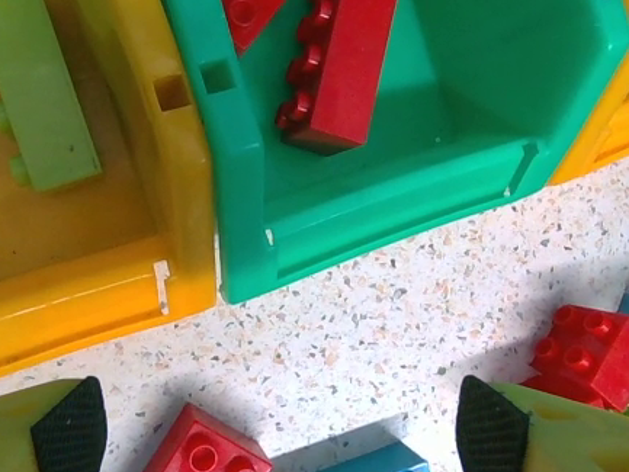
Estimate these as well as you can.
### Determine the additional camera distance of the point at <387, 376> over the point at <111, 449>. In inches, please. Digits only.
1.3

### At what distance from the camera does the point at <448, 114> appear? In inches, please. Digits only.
8.8

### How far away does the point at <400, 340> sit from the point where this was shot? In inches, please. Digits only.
8.9

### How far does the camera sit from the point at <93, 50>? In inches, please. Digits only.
6.8

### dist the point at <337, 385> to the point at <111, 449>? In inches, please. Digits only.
3.3

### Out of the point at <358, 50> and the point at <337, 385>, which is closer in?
point at <358, 50>

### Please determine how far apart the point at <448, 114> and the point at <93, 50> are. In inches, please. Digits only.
5.2

